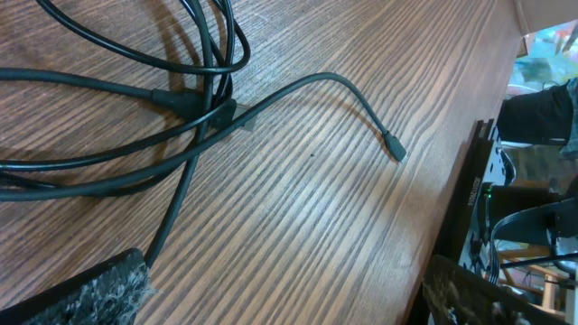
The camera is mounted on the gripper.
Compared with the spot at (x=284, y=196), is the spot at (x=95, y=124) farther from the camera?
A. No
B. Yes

A.

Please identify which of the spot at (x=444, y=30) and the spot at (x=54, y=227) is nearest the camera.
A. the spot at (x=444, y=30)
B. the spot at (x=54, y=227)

B.

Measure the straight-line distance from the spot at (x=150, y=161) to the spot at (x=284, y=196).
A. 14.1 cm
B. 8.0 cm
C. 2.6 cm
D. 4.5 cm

B.

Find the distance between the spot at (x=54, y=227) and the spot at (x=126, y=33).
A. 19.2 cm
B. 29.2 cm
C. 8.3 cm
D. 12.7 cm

C.

